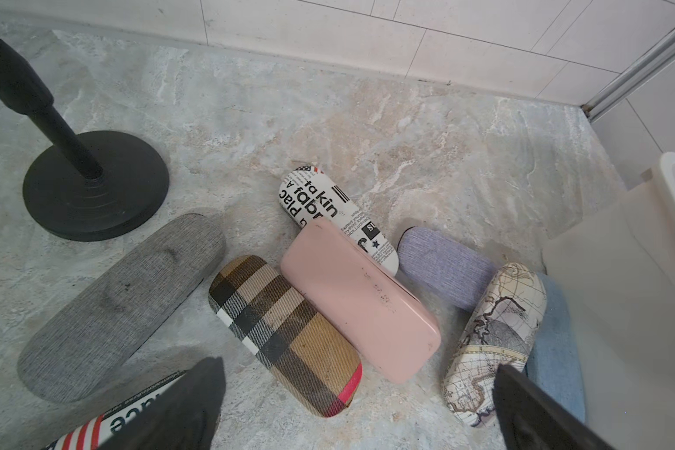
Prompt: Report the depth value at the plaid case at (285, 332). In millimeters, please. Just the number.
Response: 255

